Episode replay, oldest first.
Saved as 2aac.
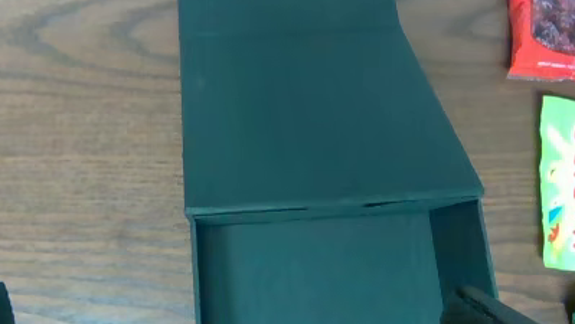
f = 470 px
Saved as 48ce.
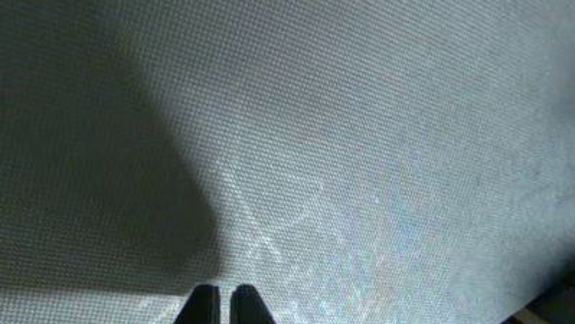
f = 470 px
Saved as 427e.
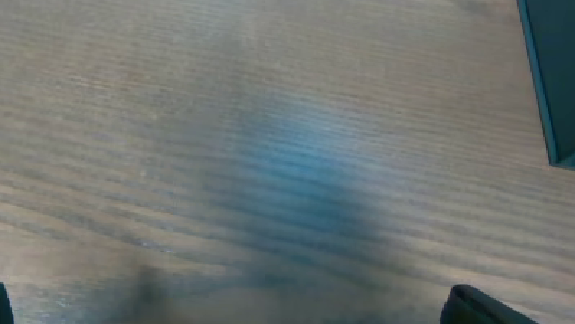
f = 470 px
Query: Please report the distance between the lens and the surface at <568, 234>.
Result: 23.5cm
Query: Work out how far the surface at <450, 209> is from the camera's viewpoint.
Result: 22.8cm
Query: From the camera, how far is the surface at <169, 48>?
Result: 23.8cm
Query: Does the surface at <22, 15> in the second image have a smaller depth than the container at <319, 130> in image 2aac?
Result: Yep
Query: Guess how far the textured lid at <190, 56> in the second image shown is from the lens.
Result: 8.6cm
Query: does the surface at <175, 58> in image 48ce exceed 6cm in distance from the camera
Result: Yep
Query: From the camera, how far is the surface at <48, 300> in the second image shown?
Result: 8.9cm
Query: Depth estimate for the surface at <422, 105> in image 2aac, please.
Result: 38.0cm
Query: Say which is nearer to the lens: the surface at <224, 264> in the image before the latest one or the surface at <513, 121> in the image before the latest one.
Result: The surface at <224, 264> in the image before the latest one
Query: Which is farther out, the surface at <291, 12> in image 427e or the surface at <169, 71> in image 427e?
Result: The surface at <291, 12> in image 427e
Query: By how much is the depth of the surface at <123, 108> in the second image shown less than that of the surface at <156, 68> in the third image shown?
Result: 14.6cm
